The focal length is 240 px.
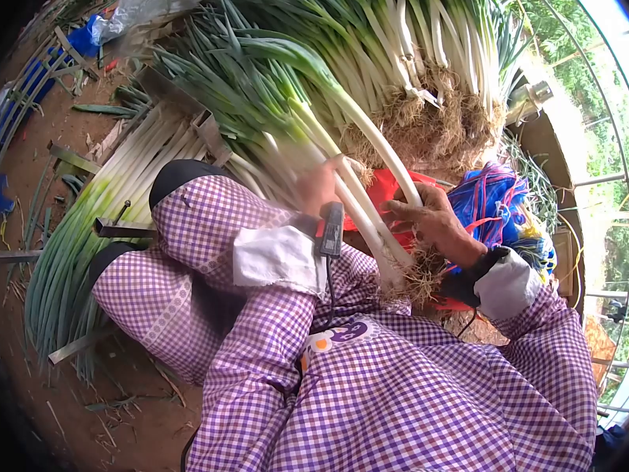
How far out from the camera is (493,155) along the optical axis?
889 millimetres

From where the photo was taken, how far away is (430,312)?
0.94m

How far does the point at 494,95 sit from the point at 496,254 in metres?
0.63

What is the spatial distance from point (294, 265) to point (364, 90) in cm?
56.4

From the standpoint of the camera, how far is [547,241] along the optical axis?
2.211ft

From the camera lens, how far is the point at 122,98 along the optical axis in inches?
28.07

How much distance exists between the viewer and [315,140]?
1.448 ft

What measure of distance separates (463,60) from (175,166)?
771 millimetres

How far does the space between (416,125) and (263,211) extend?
0.50 metres

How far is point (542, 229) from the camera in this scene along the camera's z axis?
66.9cm

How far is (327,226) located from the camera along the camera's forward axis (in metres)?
0.30

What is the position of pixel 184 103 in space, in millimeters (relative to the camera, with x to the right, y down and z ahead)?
(-349, -346, 504)

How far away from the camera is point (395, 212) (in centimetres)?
34.3

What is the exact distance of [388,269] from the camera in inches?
13.84

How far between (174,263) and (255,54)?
511mm

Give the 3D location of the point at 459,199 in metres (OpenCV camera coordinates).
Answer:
(0.441, -0.110, 0.639)

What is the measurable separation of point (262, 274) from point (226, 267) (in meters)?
0.06

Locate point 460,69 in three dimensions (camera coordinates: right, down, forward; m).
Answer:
(0.432, -0.494, 0.496)
